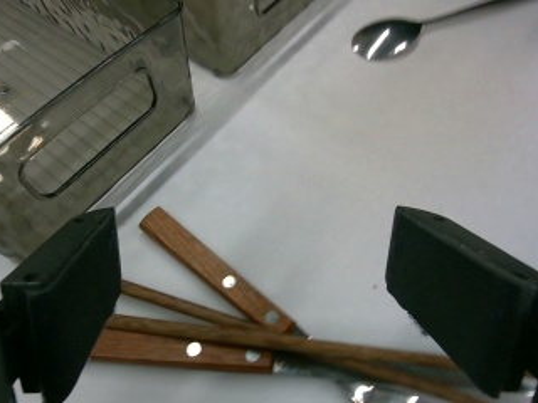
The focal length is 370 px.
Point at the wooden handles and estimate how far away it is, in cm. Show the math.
Location: (214, 271)
Edge pixels: (209, 286), (228, 263)
Span in pixels = sqrt((228 - 209)^2 + (286 - 263)^2) = 30 px
True span ≈ 1.5 cm
Distance from the camera = focal length * true span / span in pixels = 370 * 1.5 / 30 = 18.5 cm
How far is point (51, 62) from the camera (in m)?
0.286
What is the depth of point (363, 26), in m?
0.290
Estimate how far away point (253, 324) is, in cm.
17.1
